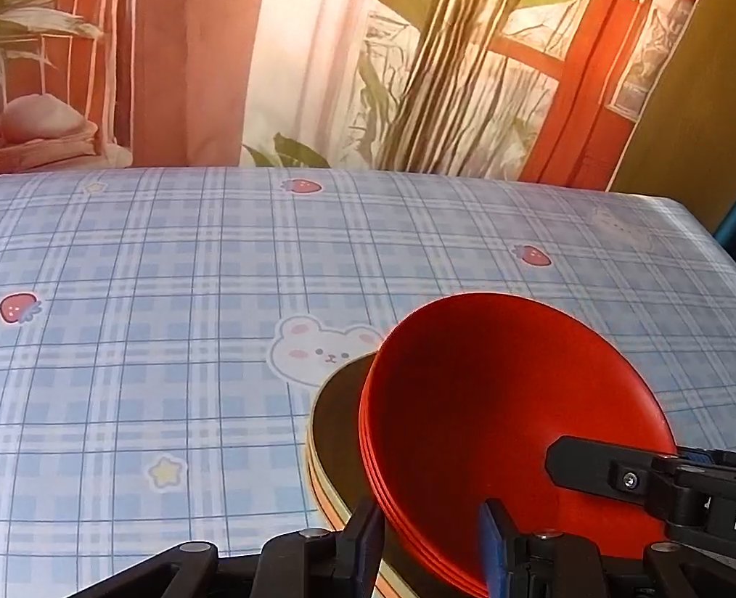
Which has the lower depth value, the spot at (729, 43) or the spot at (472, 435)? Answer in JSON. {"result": "spot at (472, 435)"}
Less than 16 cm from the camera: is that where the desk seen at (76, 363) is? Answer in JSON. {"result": false}
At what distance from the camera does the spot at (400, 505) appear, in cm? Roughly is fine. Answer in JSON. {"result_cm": 13}
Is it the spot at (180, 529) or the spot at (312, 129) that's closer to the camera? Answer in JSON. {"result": "spot at (180, 529)"}
